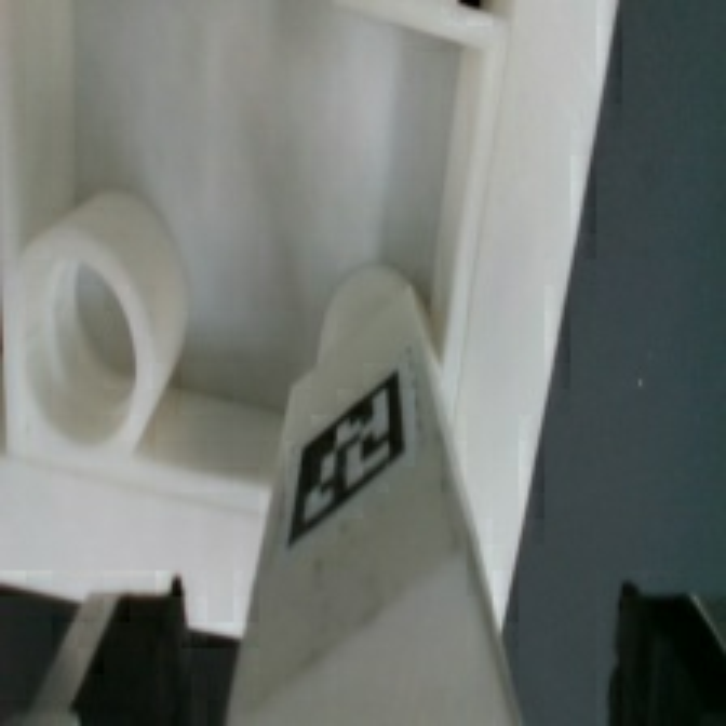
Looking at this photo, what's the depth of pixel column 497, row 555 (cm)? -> 12.8
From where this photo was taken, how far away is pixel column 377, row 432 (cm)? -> 8.6
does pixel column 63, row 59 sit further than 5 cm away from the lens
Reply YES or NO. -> YES
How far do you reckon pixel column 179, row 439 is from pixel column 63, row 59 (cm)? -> 6.0
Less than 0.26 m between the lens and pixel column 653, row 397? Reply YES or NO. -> YES
